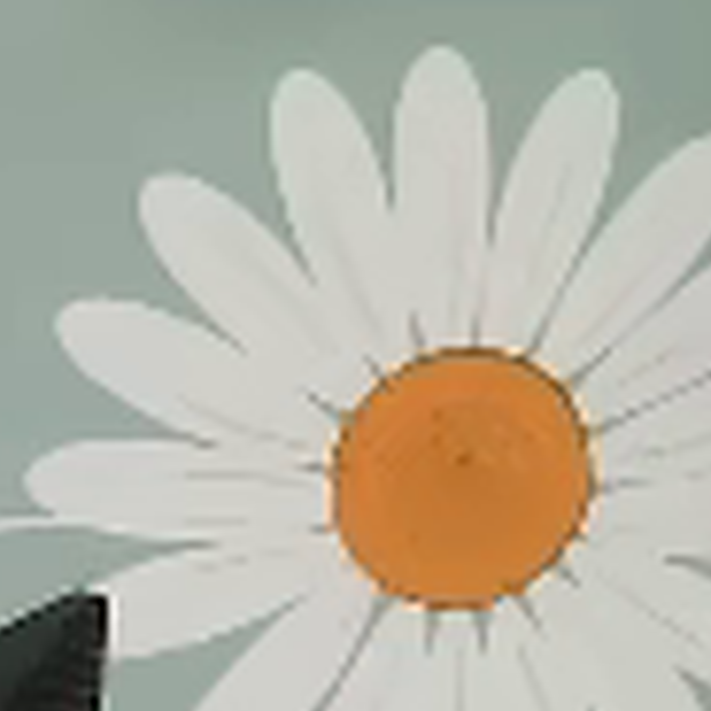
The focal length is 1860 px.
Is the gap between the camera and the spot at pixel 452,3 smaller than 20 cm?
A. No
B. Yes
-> A
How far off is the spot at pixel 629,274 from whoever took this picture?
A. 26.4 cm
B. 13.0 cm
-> A
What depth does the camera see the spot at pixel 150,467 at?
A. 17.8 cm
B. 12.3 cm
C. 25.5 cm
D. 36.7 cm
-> C
